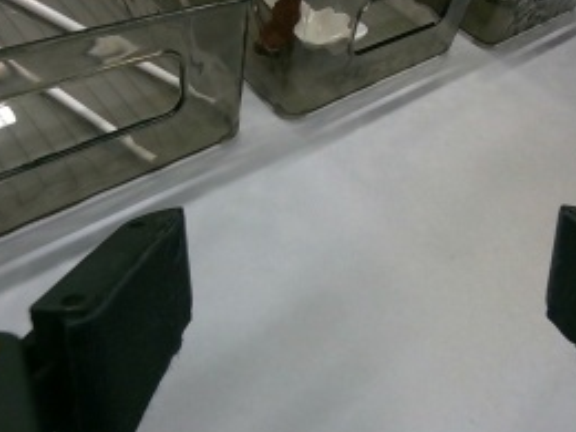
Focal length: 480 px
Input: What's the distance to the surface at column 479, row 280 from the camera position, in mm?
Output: Looks like 210 mm.
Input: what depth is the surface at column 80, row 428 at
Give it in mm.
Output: Close to 70 mm.
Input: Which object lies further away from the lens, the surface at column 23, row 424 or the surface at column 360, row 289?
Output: The farther one is the surface at column 360, row 289.
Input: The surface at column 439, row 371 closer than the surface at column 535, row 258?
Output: yes
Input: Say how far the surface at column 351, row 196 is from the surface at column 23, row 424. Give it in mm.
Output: That's roughly 191 mm.
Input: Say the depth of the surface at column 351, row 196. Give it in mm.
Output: Estimated at 231 mm.
